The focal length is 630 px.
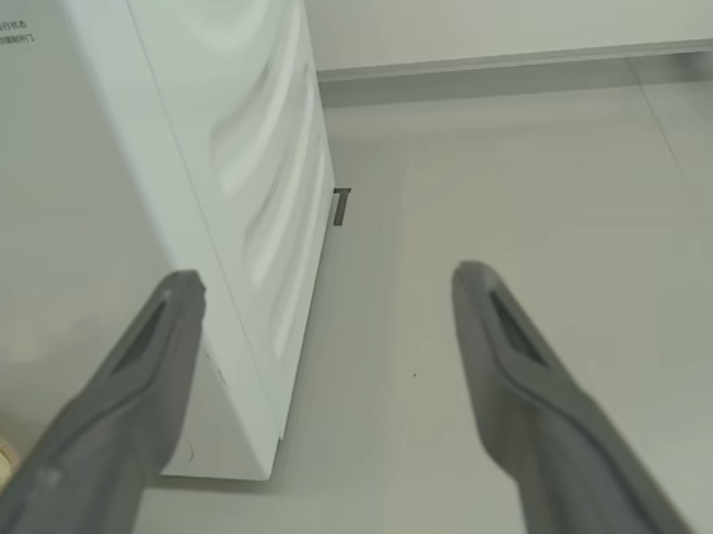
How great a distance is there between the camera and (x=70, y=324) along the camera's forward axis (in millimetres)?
418

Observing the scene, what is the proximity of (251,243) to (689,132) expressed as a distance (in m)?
0.674

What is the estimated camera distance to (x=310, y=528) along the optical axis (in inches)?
21.44

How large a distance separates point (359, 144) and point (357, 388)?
1.442ft

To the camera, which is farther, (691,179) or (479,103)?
(479,103)

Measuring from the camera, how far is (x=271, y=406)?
1.810 feet

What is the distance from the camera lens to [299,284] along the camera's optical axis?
0.664 meters

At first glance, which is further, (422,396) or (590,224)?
(590,224)

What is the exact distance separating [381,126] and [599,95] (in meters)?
0.338

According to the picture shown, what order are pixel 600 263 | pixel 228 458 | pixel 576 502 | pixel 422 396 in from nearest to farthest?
pixel 576 502, pixel 228 458, pixel 422 396, pixel 600 263

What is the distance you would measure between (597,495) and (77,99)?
28.9cm

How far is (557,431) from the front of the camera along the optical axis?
0.081 meters

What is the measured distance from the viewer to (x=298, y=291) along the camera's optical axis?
65.2 cm

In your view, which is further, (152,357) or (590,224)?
(590,224)

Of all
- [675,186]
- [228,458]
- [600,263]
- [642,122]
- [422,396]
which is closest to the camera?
[228,458]

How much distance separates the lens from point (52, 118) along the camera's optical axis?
0.299 m

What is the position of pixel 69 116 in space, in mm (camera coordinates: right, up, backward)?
(-142, 74, -297)

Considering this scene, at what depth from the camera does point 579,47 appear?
89.7 cm

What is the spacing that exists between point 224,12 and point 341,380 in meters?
0.375

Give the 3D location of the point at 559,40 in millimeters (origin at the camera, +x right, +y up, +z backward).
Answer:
(293, 328, -890)

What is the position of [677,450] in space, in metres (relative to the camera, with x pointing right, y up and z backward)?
(0.273, -0.156, -0.560)

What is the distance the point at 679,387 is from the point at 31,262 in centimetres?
55.6

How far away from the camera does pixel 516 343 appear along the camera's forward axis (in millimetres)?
96
